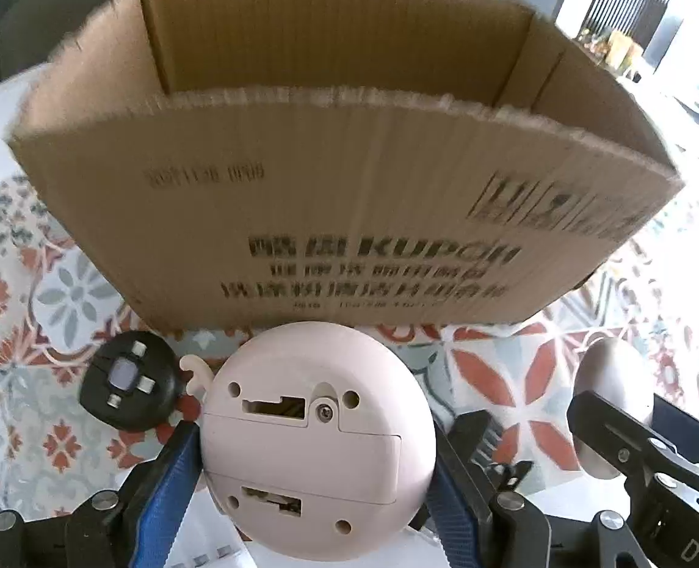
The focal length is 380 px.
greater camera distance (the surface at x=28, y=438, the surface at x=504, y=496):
the surface at x=28, y=438
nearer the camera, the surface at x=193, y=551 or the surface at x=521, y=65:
the surface at x=193, y=551
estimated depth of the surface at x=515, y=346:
9 inches
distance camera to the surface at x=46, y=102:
3 inches
